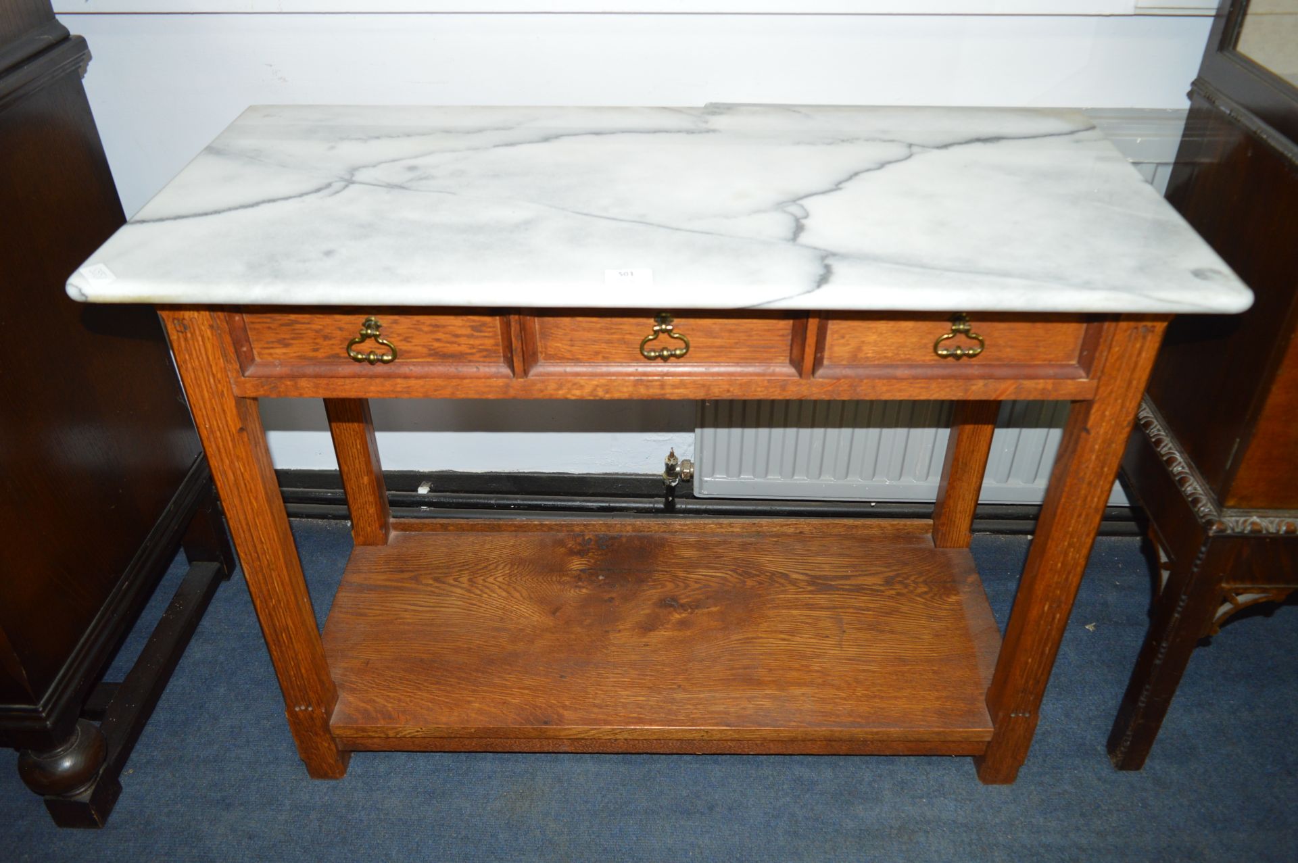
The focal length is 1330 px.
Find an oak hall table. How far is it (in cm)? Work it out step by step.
Location: (658, 324)
Endpoints: (67, 287), (1240, 305)
Apparent size = √((1240 - 67)² + (305 - 287)²) = 1173 px
Real size ≈ 126.9 cm
Distance = focal length · real size / apparent size = 1330 · 126.9 / 1173 = 143.9 cm
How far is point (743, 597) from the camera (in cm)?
181.1
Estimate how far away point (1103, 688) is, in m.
1.830
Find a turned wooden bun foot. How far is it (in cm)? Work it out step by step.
Location: (65, 763)
Endpoints: (28, 785), (104, 741)
Apparent size = √((104 - 28)² + (785 - 741)²) = 88 px
Real size ≈ 10.7 cm
Distance = focal length · real size / apparent size = 1330 · 10.7 / 88 = 161.7 cm
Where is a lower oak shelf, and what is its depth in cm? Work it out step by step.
Location: (662, 636)
Endpoints: (324, 636), (994, 641)
Apparent size = √((994 - 324)² + (641 - 636)²) = 670 px
Real size ≈ 88.1 cm
Distance = focal length · real size / apparent size = 1330 · 88.1 / 670 = 174.9 cm
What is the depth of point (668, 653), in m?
1.728
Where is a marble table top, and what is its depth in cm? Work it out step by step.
Location: (667, 214)
Endpoints: (140, 214), (1194, 232)
Apparent size = √((1194 - 140)² + (232 - 214)²) = 1054 px
Real size ≈ 108.6 cm
Distance = focal length · real size / apparent size = 1330 · 108.6 / 1054 = 137.0 cm
